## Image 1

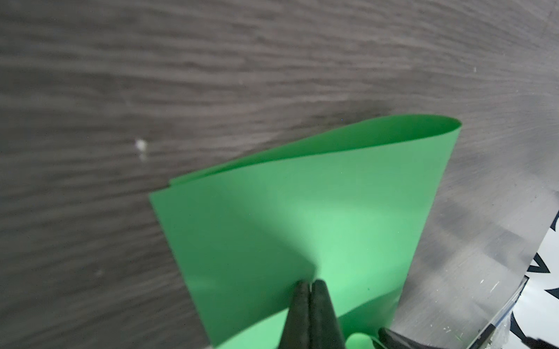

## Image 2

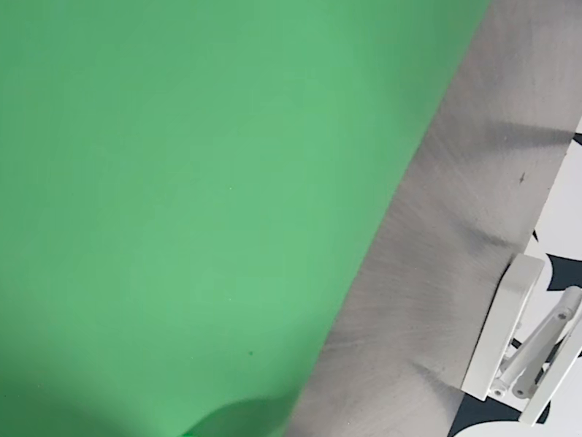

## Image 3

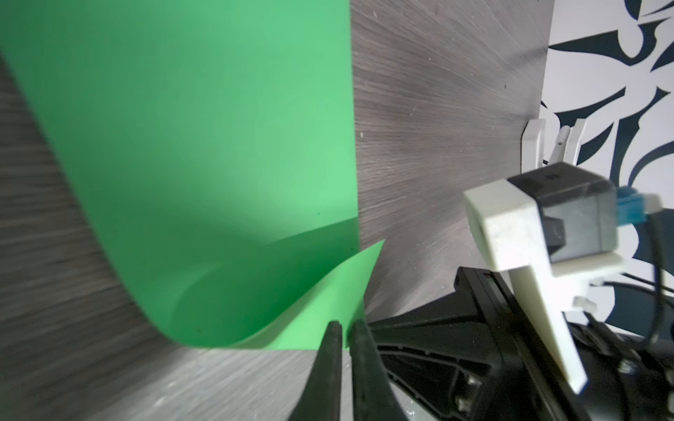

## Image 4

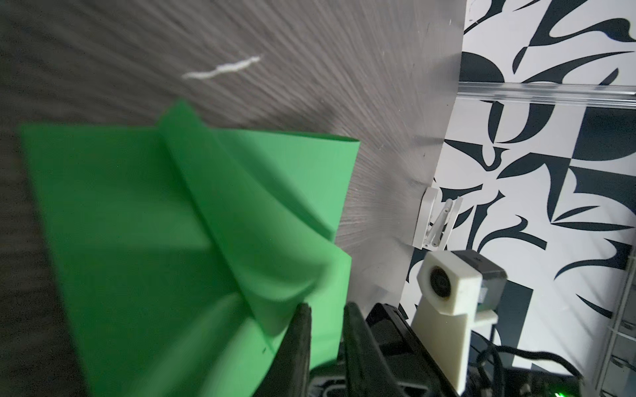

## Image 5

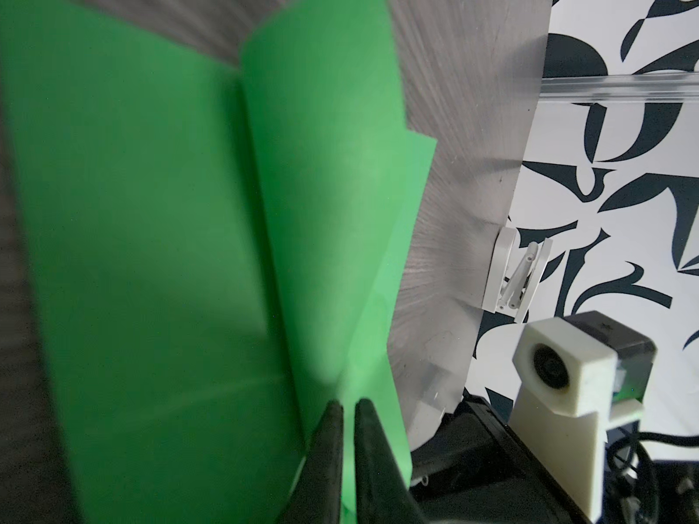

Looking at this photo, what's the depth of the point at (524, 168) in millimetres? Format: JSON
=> {"value_mm": 665}
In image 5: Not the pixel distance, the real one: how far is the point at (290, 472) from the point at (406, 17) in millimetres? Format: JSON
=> {"value_mm": 124}
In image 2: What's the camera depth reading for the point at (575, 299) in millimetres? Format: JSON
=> {"value_mm": 535}
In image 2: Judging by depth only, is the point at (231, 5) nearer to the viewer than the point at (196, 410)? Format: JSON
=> {"value": true}
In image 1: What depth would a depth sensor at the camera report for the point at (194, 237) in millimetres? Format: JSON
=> {"value_mm": 65}
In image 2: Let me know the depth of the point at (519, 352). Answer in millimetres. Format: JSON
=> {"value_mm": 565}
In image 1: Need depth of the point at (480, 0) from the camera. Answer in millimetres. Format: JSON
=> {"value_mm": 83}
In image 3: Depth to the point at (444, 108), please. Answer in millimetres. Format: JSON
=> {"value_mm": 205}
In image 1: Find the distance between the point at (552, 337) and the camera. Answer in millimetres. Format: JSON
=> {"value_mm": 536}
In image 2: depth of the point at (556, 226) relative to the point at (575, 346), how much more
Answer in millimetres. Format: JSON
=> {"value_mm": 215}
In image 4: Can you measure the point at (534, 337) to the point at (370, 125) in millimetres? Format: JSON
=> {"value_mm": 752}
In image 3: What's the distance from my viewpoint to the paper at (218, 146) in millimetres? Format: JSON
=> {"value_mm": 82}
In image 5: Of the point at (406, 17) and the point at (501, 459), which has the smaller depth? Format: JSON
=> {"value": "point at (406, 17)"}
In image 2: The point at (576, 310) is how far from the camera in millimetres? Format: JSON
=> {"value_mm": 529}
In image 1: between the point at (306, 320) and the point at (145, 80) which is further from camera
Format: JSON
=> {"value": "point at (306, 320)"}
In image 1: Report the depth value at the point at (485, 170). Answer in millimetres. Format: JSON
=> {"value_mm": 151}
